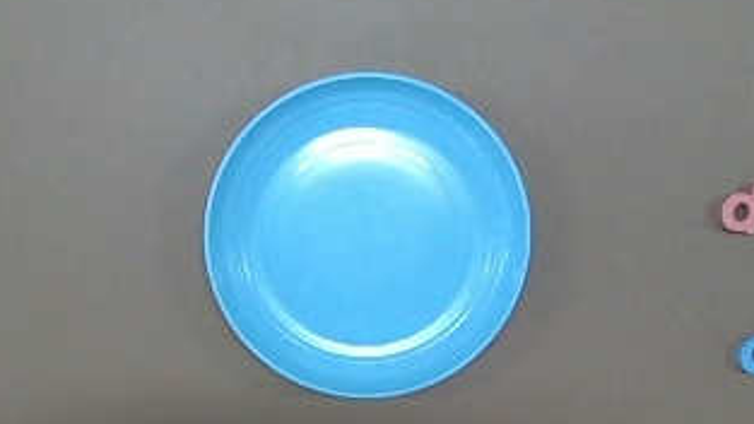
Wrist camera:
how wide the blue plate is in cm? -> 19.8 cm
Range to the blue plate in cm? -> 58.3 cm
